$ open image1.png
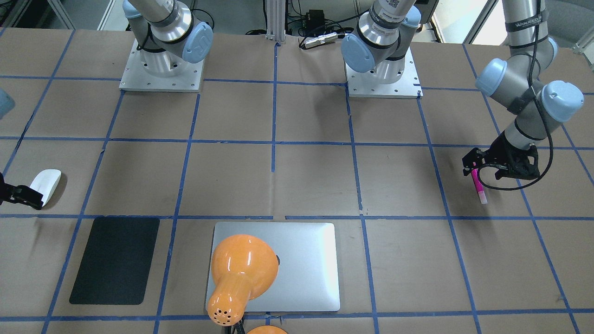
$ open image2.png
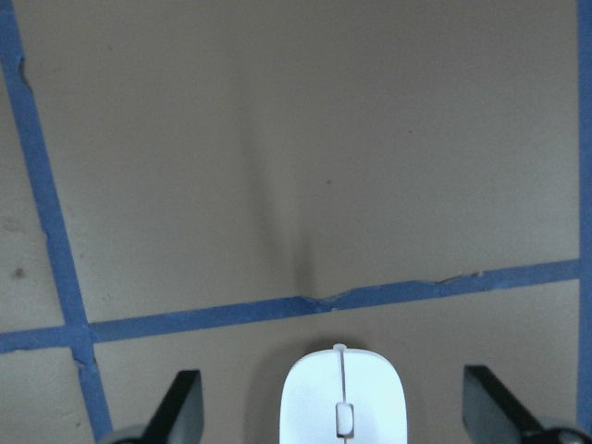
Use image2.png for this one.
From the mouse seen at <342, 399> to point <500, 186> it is 12 cm.
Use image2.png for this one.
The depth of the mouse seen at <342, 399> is 19 cm.
